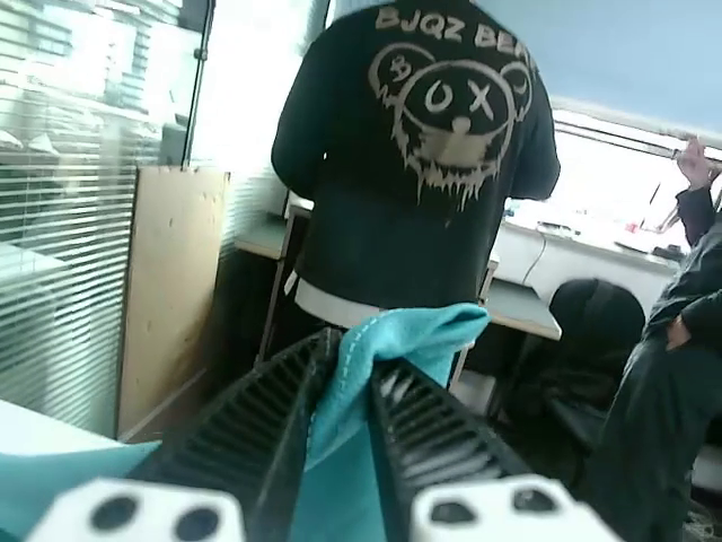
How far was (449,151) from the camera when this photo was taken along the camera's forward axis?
85.5 cm

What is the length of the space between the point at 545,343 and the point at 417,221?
131.3 centimetres

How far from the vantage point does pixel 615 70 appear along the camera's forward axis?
74.46 inches

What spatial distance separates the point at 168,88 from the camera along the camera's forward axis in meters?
1.206

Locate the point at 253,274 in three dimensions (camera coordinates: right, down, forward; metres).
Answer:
(-0.458, 0.013, 1.938)

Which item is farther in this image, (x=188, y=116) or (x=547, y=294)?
(x=547, y=294)

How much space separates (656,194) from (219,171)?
168.2 cm

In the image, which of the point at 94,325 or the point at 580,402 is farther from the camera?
the point at 580,402

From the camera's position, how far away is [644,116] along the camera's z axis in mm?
1922

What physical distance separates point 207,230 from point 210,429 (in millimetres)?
1543

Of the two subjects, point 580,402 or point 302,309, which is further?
point 580,402

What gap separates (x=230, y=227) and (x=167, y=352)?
1.433 feet

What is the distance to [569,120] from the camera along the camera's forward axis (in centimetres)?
196.0

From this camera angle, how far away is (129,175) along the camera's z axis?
3.853 feet

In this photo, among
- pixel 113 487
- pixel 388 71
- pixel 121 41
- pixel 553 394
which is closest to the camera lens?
pixel 113 487

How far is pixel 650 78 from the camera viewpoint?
1.883 m

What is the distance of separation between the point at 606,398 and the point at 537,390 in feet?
0.873

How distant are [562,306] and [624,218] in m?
0.449

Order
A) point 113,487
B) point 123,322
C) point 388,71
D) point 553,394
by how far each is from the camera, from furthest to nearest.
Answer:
point 553,394, point 123,322, point 388,71, point 113,487

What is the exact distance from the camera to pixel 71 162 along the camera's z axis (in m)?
1.016

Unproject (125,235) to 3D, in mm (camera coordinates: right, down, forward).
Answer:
(-589, -86, 1215)

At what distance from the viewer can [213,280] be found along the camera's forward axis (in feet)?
5.471

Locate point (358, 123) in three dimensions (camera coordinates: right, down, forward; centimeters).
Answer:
(-2.6, -25.4, 87.3)
